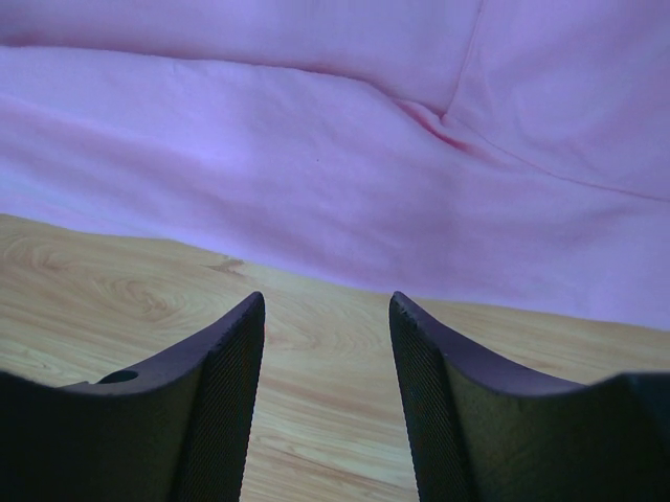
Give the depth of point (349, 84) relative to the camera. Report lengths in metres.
0.191
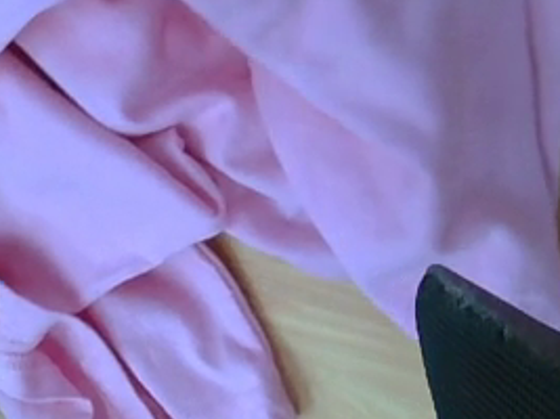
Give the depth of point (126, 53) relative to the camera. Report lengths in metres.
0.255
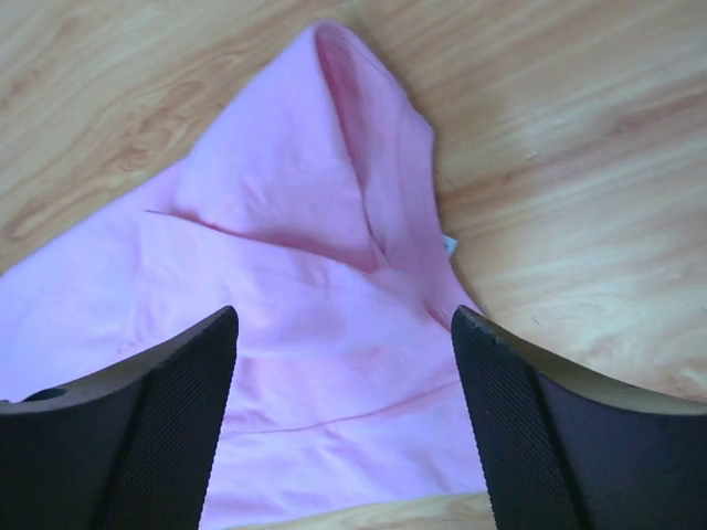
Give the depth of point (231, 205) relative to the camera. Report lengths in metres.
0.261
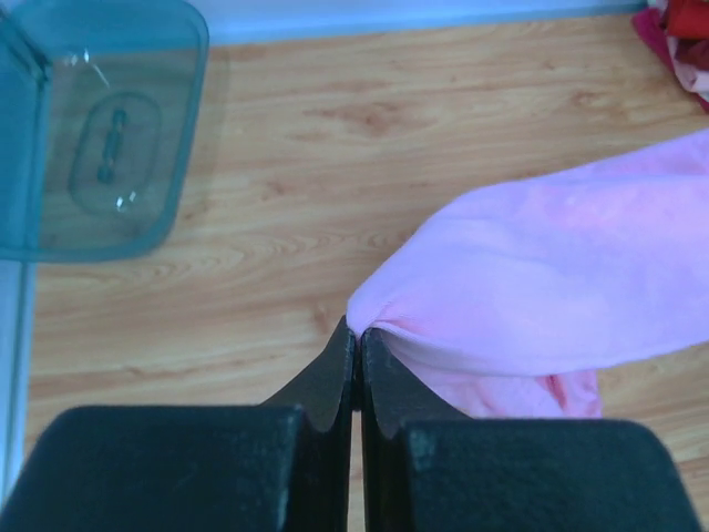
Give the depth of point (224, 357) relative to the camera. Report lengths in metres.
0.481
